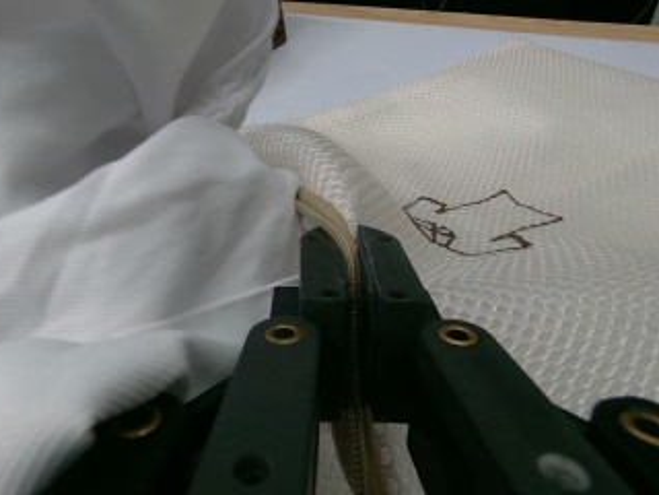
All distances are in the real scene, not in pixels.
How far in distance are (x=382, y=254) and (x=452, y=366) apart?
0.035 meters

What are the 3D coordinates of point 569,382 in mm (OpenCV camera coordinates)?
(78, 44, 149)

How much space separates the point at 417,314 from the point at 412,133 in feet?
0.743

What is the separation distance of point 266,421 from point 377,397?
3.2cm

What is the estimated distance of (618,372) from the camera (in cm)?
14.8

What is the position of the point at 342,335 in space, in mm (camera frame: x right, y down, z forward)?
(2, 15, 79)

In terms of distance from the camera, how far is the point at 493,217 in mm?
229

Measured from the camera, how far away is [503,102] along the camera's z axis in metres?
0.287

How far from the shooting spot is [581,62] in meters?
0.300

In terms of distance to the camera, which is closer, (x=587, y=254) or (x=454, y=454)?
(x=454, y=454)

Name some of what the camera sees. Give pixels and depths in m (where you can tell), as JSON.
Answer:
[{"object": "outline drawing", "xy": [476, 221], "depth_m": 0.229}, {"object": "shirt", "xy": [25, 207]}]

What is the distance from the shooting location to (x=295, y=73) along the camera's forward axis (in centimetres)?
38.2

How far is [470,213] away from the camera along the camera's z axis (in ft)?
0.764

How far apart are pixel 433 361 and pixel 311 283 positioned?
28mm

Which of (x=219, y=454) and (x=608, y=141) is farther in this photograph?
(x=608, y=141)

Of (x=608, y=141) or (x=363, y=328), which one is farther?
(x=608, y=141)

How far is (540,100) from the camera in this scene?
28.2 cm

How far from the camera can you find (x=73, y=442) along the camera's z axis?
0.171ft
